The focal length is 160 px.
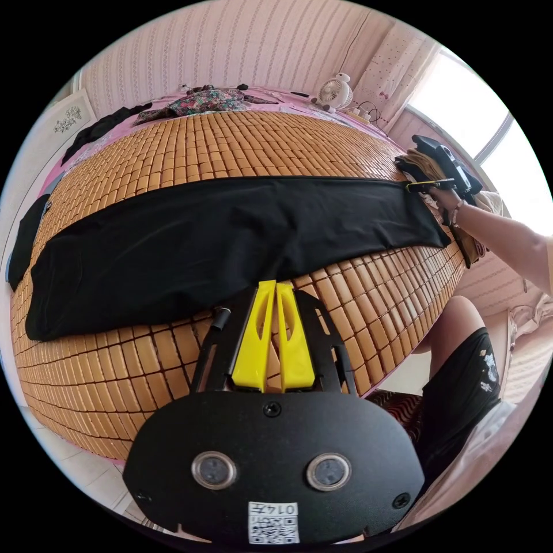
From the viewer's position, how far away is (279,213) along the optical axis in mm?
270

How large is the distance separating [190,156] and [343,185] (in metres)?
0.40

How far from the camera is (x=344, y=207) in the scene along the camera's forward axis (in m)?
0.32

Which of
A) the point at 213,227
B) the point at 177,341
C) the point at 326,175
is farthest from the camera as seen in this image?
the point at 326,175

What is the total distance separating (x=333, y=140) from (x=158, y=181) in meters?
0.66

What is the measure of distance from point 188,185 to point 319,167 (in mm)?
341

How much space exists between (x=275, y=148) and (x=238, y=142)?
11.2 centimetres

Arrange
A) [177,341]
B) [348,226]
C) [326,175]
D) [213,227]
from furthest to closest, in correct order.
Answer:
[326,175] → [348,226] → [213,227] → [177,341]

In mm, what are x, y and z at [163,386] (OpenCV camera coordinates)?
(-146, 133, 147)

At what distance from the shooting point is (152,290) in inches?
7.17

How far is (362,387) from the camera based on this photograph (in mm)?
201

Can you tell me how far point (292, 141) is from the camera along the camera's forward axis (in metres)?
0.42

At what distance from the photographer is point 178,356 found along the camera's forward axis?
167 mm

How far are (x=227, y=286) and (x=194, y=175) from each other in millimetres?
272

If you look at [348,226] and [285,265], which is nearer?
[285,265]

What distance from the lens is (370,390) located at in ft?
0.67

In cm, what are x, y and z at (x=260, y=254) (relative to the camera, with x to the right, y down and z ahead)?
(-2.8, -4.0, 23.5)

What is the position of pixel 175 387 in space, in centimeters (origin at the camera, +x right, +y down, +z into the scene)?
(-12.9, 13.2, 15.2)

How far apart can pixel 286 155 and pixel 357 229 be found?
11.32 inches

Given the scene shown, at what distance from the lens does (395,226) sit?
35.0 centimetres

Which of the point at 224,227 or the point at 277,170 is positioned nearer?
the point at 224,227

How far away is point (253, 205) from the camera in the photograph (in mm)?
262
